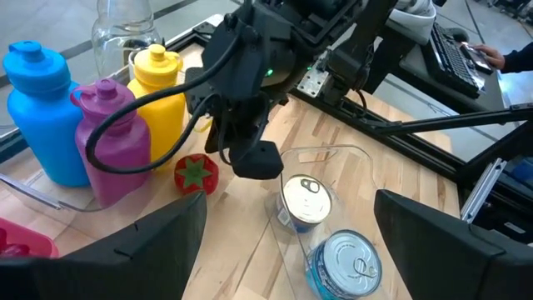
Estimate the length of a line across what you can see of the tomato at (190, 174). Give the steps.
Physical size ≈ 6.3 cm
Opposite edges: (174, 174), (218, 174)
Apparent size = 218 − 174 = 44 px
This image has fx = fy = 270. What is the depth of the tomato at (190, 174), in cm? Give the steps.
Depth = focal length × physical size ÷ apparent size = 270 × 6.3 ÷ 44 = 38.7 cm
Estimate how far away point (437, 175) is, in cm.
63.5
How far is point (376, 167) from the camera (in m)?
0.59
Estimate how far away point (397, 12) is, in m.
0.78
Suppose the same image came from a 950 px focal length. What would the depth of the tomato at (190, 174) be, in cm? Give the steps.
Depth = focal length × physical size ÷ apparent size = 950 × 6.3 ÷ 44 = 136.0 cm
